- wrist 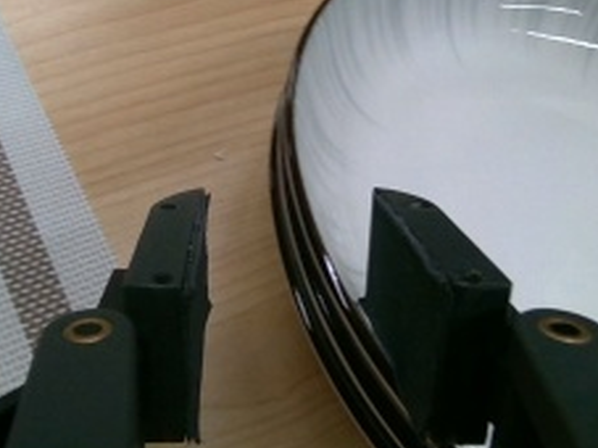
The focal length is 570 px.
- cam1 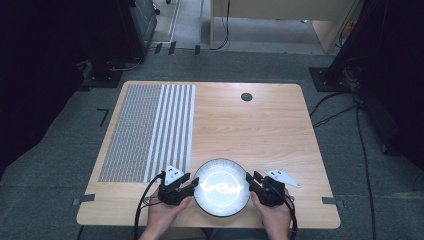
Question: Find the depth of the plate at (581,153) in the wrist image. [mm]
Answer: about 192 mm

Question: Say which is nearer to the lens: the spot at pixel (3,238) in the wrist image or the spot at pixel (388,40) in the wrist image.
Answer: the spot at pixel (3,238) in the wrist image

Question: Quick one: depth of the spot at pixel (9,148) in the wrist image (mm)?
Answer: about 146 mm

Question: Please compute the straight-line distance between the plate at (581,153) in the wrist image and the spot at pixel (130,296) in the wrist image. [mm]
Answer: about 166 mm

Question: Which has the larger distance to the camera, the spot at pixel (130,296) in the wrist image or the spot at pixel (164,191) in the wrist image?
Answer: the spot at pixel (164,191) in the wrist image

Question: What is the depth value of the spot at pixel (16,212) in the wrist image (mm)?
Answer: about 137 mm

